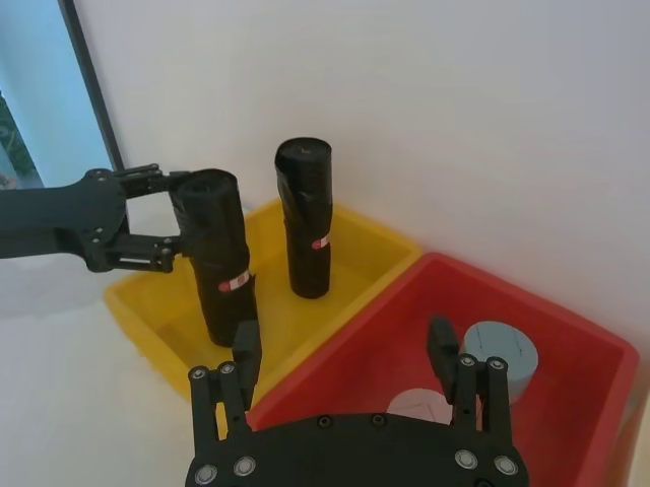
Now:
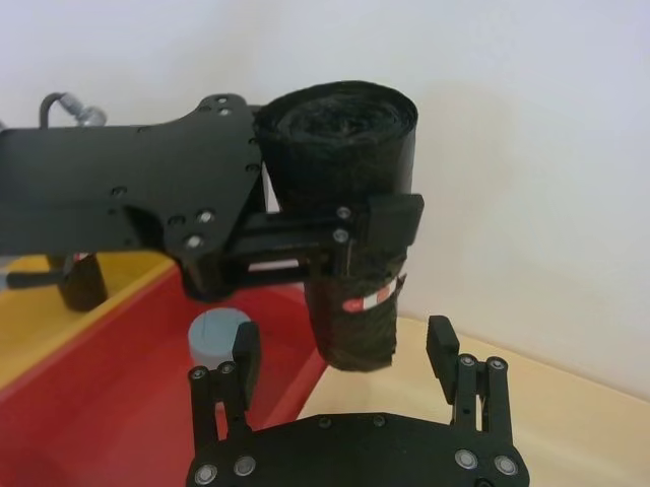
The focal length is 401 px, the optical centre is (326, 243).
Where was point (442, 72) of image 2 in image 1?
out of view
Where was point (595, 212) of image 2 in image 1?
out of view
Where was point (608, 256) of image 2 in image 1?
out of view
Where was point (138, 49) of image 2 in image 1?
[412, 33]
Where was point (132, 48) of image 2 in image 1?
[405, 32]
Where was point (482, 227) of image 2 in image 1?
out of view
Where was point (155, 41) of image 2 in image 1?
[438, 22]
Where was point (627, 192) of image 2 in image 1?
out of view
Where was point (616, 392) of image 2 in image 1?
out of view
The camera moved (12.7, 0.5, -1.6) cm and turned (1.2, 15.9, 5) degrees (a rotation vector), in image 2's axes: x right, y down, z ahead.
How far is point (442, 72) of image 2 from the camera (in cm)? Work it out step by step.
In image 1: out of view, so can't triangulate
Depth ≈ 25.2 cm
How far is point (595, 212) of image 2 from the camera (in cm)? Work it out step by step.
In image 1: out of view, so can't triangulate
Depth ≈ 24.8 cm
